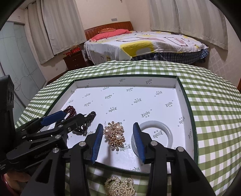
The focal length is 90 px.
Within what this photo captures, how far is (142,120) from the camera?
0.17 meters

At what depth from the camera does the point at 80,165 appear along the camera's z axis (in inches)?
2.00

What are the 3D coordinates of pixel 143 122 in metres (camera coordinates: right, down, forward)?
(0.047, 0.035, 0.161)

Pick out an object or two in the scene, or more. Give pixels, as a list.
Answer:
- green checked tablecloth [210,120]
- white bangle [162,133]

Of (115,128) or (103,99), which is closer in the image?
(115,128)

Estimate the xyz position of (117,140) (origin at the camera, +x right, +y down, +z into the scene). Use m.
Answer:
(0.000, 0.059, 0.140)

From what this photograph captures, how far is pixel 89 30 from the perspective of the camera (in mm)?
1689

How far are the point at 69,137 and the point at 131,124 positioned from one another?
132mm

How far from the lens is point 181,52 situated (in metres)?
0.55

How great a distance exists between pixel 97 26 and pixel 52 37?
3.745 ft

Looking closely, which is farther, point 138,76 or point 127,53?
point 127,53

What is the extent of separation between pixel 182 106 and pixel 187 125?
0.05 m

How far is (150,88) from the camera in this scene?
0.22 m

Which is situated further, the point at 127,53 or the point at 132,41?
the point at 132,41

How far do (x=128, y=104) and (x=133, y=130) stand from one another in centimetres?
9.3

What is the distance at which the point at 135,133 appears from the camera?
4.03 inches

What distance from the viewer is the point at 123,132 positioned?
6.13 inches

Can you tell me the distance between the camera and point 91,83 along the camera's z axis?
0.920 feet
